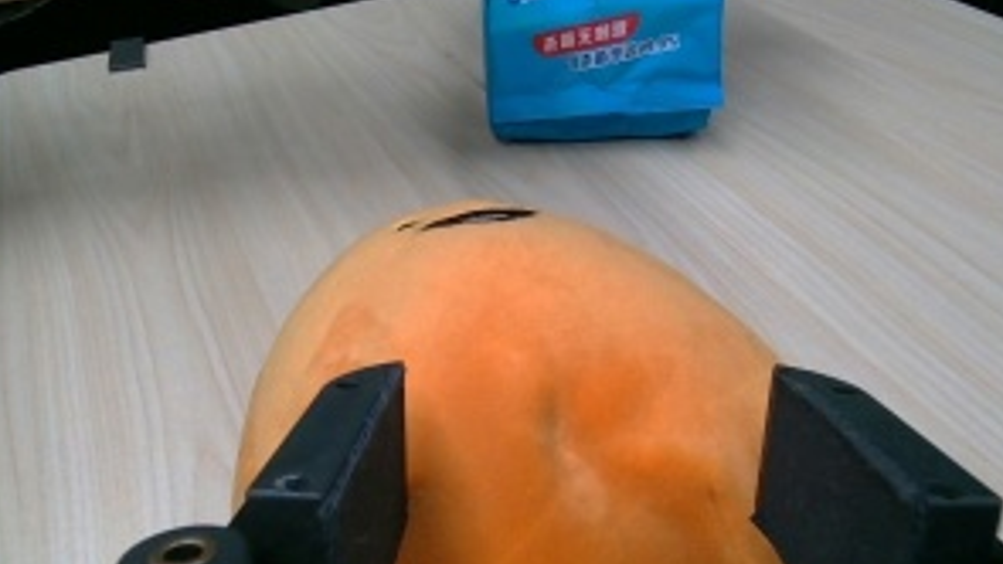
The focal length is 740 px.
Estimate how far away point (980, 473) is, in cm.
22.5
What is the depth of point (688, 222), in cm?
32.0
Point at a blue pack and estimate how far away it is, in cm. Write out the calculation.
Location: (600, 22)
Edges: (487, 47), (719, 47)
Size in the image = 719 - 487 = 232 px
Real size ≈ 10.6 cm
Depth = focal length * real size / size in the image = 740 * 10.6 / 232 = 33.8 cm
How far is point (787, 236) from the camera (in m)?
0.312
